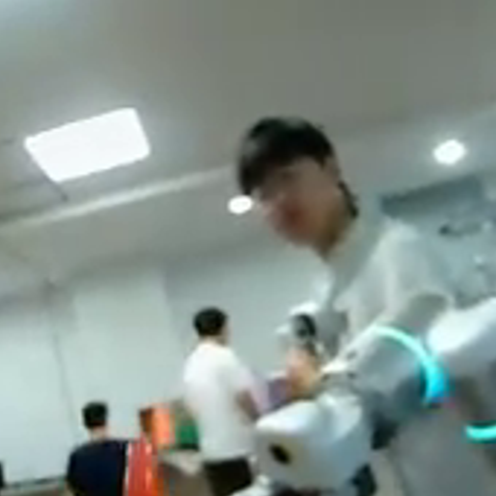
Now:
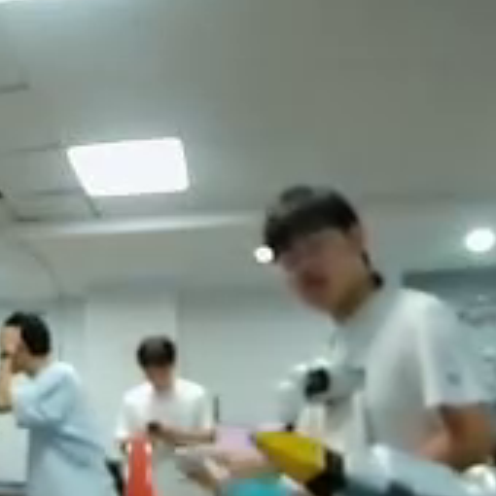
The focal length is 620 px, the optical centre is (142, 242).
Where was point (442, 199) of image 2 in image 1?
[403, 119]
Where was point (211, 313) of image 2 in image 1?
[198, 276]
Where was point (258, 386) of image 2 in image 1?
[257, 337]
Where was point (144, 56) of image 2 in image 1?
[81, 33]
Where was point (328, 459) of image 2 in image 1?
moved
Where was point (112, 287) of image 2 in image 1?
[95, 268]
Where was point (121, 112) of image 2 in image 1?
[69, 93]
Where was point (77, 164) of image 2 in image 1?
[36, 153]
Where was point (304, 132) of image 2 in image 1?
[255, 78]
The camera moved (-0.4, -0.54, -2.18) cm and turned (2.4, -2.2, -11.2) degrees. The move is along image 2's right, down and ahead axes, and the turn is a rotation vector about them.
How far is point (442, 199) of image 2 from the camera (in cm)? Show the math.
Match in image 1: (403, 119)
Lens distortion: too large to triangulate
Estimated depth ≈ 405.7 cm
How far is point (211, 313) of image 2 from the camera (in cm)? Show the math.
Match in image 1: (198, 276)
Lens distortion: small
Without the rotation = (198, 276) rotated by (-2.4, 2.2, 11.2) degrees = (212, 315)
Shift in y = 315 − 313 = 2 px, too small to triangulate
Estimated depth ≈ 526.1 cm
